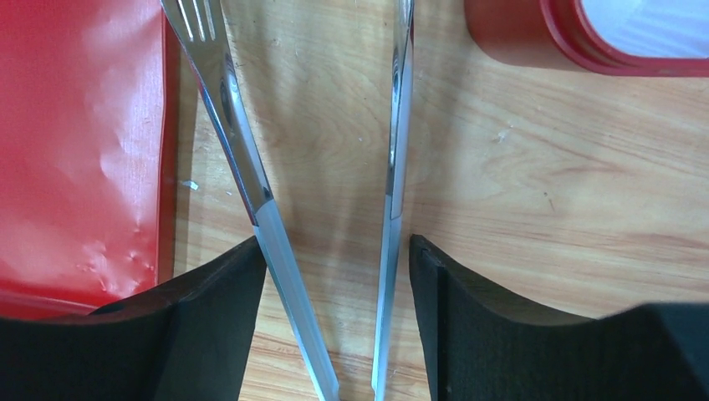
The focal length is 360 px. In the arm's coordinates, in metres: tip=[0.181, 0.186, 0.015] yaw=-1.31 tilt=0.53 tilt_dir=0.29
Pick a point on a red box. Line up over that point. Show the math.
Red box: at (89, 50)
Spot straight below the gripper: (337, 241)
Error right in the image ≈ -0.084 m
Error up in the image ≈ 0.075 m
Image right, in the arm's axes = (cos(yaw), sin(yaw)) = (cos(-1.31), sin(-1.31)) = (0.258, -0.966)
Image up, in the arm's axes = (-sin(yaw), cos(yaw)) = (0.966, 0.258)
Move = error right × image right + error up × image up = -0.084 × (0.258, -0.966) + 0.075 × (0.966, 0.258) = (0.051, 0.100) m
Goal = tip + move = (0.181, 0.186) + (0.051, 0.100) = (0.232, 0.286) m
Distance to move = √(0.051² + 0.100²) = 0.112 m
Lined up to begin with (within 0.02 m)? 0.112 ≥ 0.02, so no
